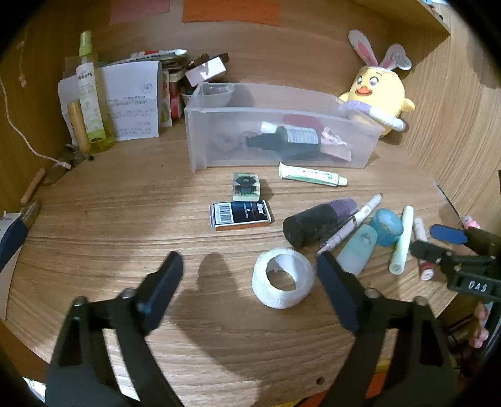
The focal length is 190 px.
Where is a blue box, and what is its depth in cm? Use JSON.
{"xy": [240, 214], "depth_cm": 16.8}
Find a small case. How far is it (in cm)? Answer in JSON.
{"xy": [246, 186], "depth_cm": 18.1}
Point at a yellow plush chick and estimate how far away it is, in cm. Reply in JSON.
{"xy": [376, 94], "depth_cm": 29.6}
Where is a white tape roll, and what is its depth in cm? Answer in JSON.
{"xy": [283, 282], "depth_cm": 13.3}
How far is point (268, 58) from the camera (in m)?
0.34
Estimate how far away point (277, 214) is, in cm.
18.1
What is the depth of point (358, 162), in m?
0.25
